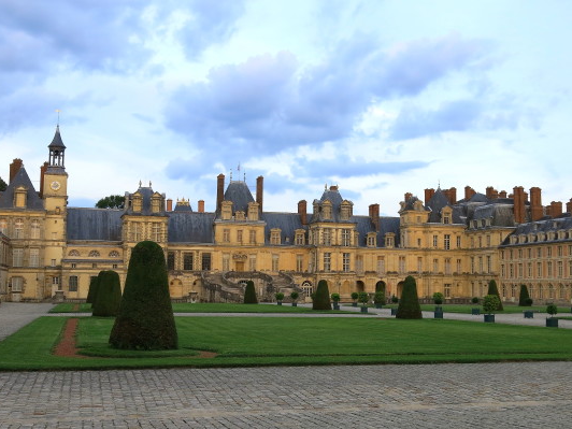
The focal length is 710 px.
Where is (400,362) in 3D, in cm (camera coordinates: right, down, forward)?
(283, 366, 1758)

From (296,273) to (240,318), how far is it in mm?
40147

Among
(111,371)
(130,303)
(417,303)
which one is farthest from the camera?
(417,303)

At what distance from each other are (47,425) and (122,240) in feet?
208

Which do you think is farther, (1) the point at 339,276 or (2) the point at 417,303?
(1) the point at 339,276

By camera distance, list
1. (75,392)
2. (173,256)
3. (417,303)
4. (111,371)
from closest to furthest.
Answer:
(75,392), (111,371), (417,303), (173,256)

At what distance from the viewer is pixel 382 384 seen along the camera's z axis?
14111 millimetres

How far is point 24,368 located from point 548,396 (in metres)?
10.7

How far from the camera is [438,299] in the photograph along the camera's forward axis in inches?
2199

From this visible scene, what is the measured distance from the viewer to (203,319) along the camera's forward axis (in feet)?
111

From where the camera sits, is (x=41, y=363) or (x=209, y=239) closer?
(x=41, y=363)

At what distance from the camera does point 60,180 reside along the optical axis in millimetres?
70084

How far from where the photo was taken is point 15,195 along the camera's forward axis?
224 feet

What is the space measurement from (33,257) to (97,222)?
24.4 feet

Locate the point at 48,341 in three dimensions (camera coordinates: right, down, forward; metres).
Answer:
(-7.18, 3.84, 21.68)

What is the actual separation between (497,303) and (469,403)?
3698 cm

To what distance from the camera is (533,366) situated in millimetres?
17257

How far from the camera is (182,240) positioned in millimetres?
74135

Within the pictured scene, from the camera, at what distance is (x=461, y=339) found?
24164 millimetres

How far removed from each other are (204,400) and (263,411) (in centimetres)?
133

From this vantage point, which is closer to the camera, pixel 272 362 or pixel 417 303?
pixel 272 362

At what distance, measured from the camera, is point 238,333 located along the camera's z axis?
25257mm

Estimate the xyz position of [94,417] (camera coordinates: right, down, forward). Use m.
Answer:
(-2.83, 3.00, 10.56)
